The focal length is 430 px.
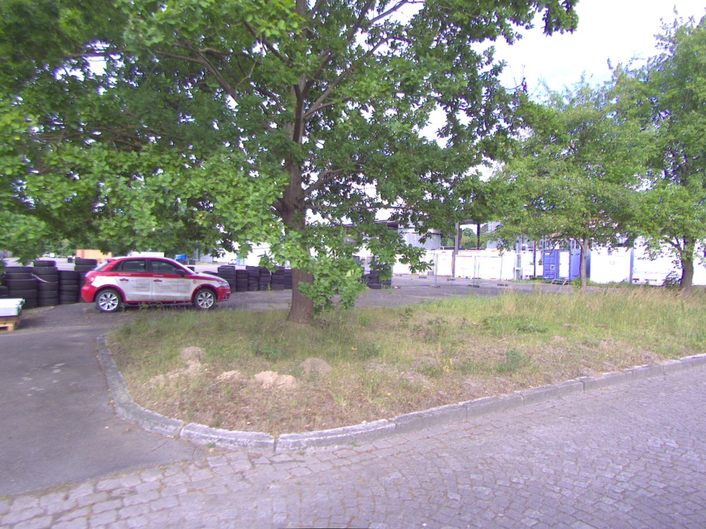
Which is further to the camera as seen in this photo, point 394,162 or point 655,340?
point 655,340

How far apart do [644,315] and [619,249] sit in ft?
93.6

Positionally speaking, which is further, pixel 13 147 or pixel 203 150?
pixel 203 150

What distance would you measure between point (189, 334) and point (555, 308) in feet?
27.1

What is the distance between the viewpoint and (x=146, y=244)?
392cm

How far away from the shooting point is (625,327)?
9177 millimetres

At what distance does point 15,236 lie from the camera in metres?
3.30

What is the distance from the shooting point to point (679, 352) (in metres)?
7.89

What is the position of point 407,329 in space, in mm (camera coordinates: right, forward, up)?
(1001, 8217, -1166)

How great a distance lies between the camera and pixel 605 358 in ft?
22.2

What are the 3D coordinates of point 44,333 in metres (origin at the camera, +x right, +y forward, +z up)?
(-5.85, 7.94, -1.27)

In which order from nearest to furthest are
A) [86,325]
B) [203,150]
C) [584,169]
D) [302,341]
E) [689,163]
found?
[203,150] → [302,341] → [86,325] → [584,169] → [689,163]

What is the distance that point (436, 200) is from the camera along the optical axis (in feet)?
28.3

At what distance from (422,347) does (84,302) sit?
10814 mm

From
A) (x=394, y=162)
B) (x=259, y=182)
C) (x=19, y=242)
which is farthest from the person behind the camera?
(x=394, y=162)

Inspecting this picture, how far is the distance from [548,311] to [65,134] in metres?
9.63

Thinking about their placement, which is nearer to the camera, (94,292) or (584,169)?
(94,292)

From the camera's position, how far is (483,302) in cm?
1251

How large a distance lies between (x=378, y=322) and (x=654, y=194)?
11253 millimetres

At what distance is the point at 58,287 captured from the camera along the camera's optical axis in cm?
1214

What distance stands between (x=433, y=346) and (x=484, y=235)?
10498 millimetres

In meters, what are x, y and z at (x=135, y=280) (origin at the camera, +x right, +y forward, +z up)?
(-5.80, 11.27, -0.42)

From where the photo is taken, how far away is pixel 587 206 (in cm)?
1543
